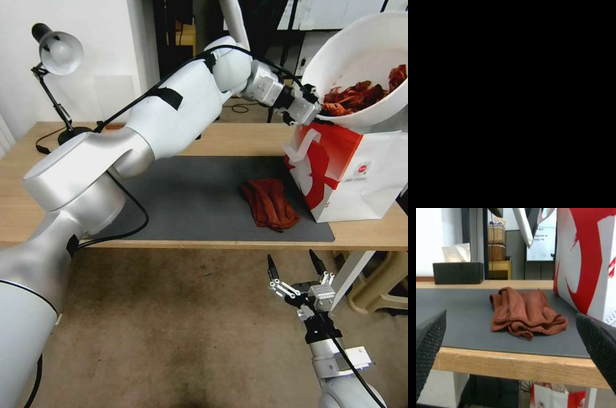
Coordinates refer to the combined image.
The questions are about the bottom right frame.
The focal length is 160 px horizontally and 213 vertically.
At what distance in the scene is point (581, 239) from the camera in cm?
31.2

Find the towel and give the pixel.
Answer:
(525, 312)

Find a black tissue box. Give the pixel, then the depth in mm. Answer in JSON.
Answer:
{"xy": [458, 273], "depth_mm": 730}

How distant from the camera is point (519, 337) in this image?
24.4 centimetres

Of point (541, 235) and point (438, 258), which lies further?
point (541, 235)

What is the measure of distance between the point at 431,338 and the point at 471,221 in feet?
3.544

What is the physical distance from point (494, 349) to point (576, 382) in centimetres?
10.6

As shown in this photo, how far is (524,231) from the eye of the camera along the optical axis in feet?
3.054

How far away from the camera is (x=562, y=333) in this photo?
0.266m

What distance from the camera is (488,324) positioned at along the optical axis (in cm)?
29.4

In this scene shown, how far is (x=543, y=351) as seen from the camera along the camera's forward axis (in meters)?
0.213

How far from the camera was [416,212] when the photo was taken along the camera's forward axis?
841 millimetres

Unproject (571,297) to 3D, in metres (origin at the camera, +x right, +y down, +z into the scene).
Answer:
(0.124, -0.018, 0.367)

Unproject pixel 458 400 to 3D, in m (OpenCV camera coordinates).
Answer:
(-0.424, 0.511, 1.094)

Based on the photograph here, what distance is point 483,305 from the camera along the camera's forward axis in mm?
413

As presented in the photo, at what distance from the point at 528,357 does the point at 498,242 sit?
7.344 feet

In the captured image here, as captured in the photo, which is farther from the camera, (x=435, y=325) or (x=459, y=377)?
(x=459, y=377)

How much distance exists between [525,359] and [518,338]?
46mm
